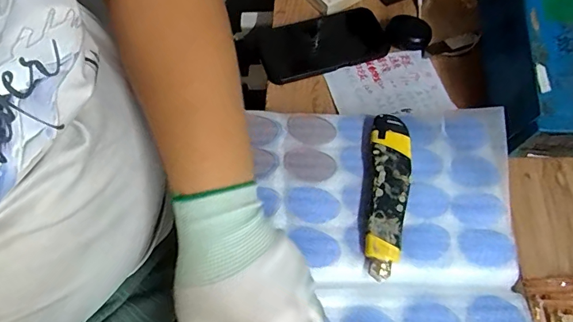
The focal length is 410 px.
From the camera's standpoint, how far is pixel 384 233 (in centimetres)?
37.1

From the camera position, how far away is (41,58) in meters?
0.240

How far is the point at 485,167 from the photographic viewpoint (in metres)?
0.407

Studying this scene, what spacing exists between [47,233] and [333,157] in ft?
0.841

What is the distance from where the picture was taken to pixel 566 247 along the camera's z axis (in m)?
0.441

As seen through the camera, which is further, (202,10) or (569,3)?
(569,3)

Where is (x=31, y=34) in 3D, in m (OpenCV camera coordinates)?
(-0.143, -0.071, 0.231)

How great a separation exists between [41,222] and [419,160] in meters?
0.333

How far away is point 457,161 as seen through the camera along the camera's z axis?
1.349 feet

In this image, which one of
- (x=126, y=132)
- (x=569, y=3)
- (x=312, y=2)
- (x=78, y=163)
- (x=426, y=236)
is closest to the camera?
(x=78, y=163)

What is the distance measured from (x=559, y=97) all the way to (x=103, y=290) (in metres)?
0.450

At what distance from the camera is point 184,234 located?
0.936ft

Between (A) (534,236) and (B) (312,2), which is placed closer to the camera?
(A) (534,236)

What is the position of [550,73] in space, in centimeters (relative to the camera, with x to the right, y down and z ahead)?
(26.2, -8.7, 41.0)

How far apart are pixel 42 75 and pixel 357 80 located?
373mm

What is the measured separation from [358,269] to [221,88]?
0.202 m

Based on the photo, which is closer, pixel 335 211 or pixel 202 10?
pixel 202 10

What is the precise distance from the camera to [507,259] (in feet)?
1.263

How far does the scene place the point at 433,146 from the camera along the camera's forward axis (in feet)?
1.373

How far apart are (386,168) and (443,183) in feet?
0.213

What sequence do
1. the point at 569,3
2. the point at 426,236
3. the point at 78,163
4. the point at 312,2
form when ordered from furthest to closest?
the point at 312,2 > the point at 569,3 > the point at 426,236 > the point at 78,163

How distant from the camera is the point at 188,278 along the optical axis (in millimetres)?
279

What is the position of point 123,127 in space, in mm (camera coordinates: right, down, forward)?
(-126, -26, 319)
